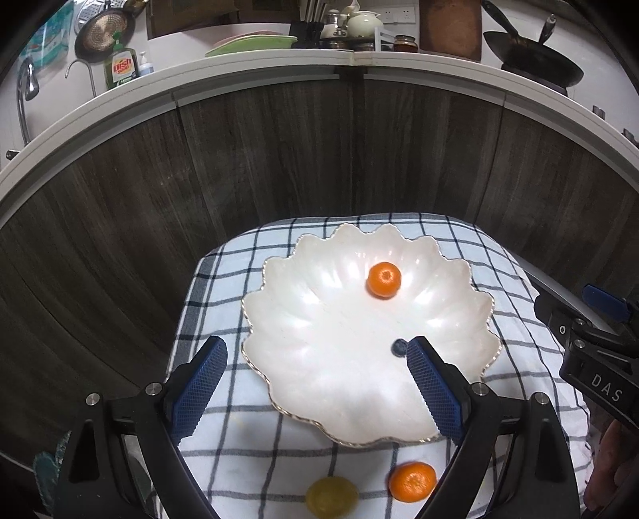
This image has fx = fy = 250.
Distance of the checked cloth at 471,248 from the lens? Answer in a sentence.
Relative to the camera, the checked cloth at 471,248 sits at a depth of 39 cm.

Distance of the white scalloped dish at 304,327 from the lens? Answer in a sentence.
Relative to the camera, the white scalloped dish at 304,327 sits at a depth of 30 cm.

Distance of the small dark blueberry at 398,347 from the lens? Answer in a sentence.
Relative to the camera, the small dark blueberry at 398,347 sits at a depth of 26 cm.

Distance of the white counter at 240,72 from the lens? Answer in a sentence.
Relative to the camera, the white counter at 240,72 sits at a depth of 31 cm.

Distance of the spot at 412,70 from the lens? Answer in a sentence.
Relative to the camera, the spot at 412,70 sits at a depth of 37 cm.

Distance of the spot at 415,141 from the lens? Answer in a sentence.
Relative to the camera, the spot at 415,141 sits at a depth of 49 cm.

